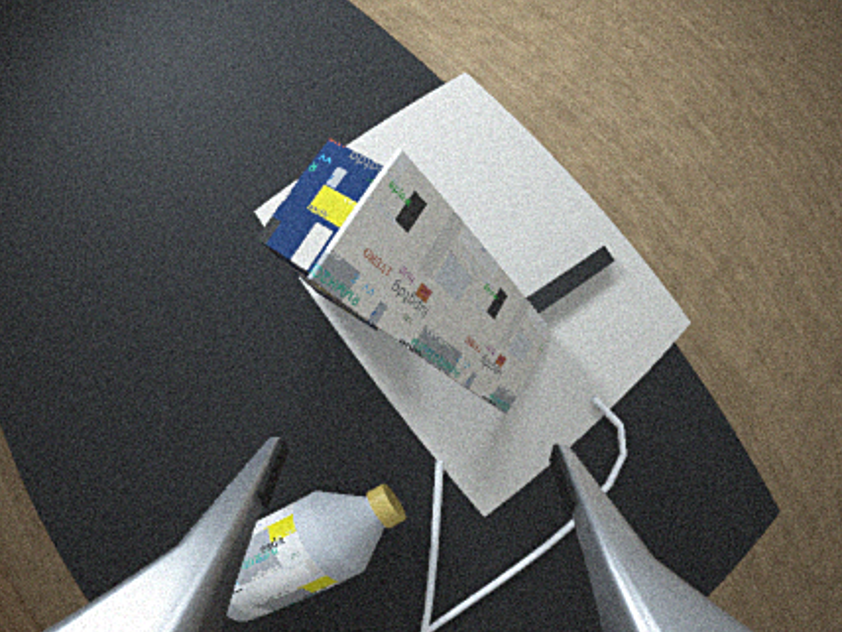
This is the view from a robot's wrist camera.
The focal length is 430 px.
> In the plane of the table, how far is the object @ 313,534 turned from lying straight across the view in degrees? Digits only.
32
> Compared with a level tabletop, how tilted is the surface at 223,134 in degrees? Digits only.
0
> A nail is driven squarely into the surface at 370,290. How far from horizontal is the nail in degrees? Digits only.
41
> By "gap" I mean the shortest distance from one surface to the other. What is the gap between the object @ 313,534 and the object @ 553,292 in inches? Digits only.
6.8
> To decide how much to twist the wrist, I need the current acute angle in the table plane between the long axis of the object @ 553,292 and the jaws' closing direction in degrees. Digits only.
33
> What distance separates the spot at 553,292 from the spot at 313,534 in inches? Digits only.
9.9
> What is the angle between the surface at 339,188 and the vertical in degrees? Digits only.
90
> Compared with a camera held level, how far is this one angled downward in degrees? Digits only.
81
